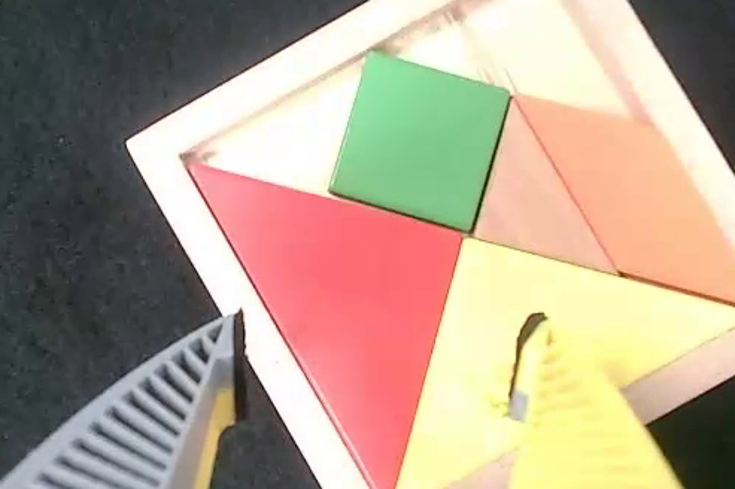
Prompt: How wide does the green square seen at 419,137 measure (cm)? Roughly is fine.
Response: 4 cm

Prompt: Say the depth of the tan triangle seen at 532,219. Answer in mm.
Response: 160 mm

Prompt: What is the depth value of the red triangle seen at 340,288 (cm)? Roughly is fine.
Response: 16 cm

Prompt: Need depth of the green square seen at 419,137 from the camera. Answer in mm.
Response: 161 mm

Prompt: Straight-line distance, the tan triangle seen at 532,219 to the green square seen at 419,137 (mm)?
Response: 33 mm

